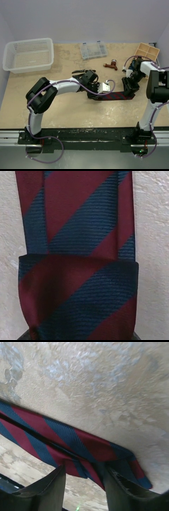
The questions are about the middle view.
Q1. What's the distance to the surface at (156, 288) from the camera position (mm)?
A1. ~151 millimetres

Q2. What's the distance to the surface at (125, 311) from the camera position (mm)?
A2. ~117 millimetres

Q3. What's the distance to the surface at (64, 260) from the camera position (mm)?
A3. ~124 millimetres

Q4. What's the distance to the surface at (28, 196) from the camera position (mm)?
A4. ~149 millimetres

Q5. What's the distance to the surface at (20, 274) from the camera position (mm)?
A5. ~124 millimetres

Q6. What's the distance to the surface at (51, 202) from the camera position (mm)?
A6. ~145 millimetres

